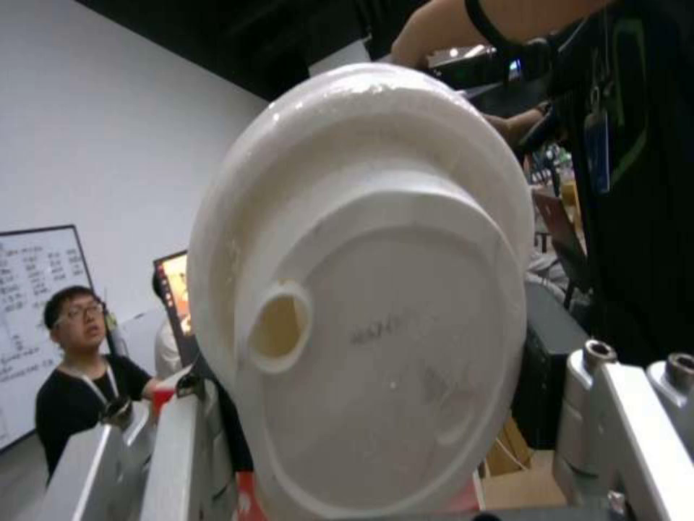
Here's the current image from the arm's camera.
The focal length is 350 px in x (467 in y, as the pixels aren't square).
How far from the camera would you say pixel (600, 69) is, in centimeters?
60.3 centimeters
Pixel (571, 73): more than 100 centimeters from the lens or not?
Nope
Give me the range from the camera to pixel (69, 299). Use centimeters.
136.6 centimeters
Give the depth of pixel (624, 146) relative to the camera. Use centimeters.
58.2 centimeters
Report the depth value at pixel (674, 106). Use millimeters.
510 millimeters
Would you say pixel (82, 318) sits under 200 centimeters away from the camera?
Yep
